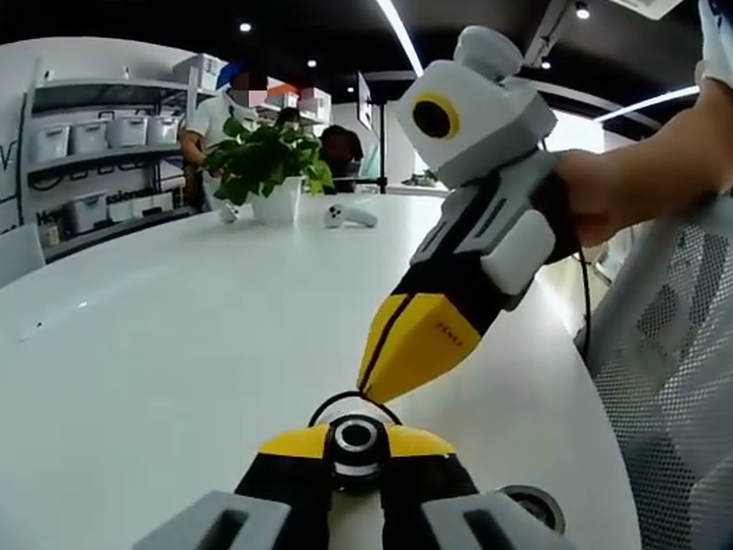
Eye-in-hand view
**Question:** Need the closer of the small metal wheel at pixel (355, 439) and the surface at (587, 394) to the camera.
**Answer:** Looks like the small metal wheel at pixel (355, 439).

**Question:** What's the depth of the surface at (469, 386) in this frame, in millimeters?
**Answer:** It's 177 mm away.

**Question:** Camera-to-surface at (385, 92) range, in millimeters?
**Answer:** The camera is 4957 mm from the surface at (385, 92).

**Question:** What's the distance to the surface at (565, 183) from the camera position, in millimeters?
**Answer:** I'd estimate 115 mm.

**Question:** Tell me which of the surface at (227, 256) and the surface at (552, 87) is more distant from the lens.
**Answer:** Looks like the surface at (552, 87).

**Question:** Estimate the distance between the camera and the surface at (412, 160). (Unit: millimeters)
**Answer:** I'd estimate 5227 mm.

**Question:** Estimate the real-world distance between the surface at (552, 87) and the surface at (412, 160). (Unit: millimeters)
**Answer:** Around 3135 mm, point to point.

